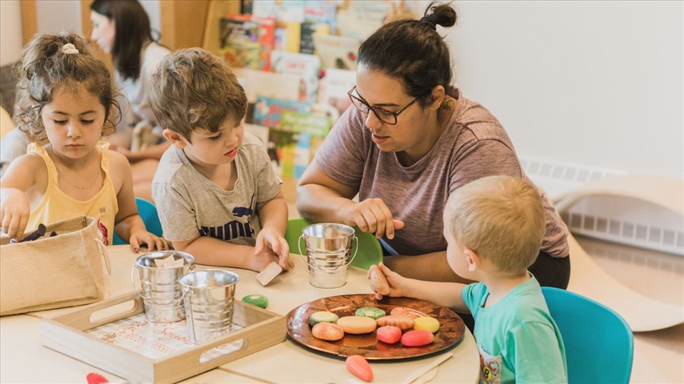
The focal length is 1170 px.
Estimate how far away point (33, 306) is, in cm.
217.0
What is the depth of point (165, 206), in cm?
248.4
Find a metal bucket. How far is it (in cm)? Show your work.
Pixel: (208, 303)
Endpoints: (206, 341), (211, 269)
Size in pixels = sqrt((211 - 206)**2 + (341 - 269)**2) = 72 px
Real size ~ 12.6 cm
Depth = focal length * real size / size in pixels = 1170 * 12.6 / 72 = 204.8 cm
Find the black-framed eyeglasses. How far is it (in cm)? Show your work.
Pixel: (377, 110)
Endpoints: (349, 98), (398, 114)
Size in pixels = sqrt((398 - 349)**2 + (114 - 98)**2) = 52 px
Real size ~ 11.1 cm
Depth = focal length * real size / size in pixels = 1170 * 11.1 / 52 = 249.8 cm
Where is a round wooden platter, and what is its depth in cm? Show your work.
Pixel: (370, 340)
Endpoints: (288, 323), (464, 331)
Size in pixels = sqrt((464 - 288)**2 + (331 - 323)**2) = 176 px
Real size ~ 31.8 cm
Depth = focal length * real size / size in pixels = 1170 * 31.8 / 176 = 211.4 cm
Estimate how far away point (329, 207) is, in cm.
257.8
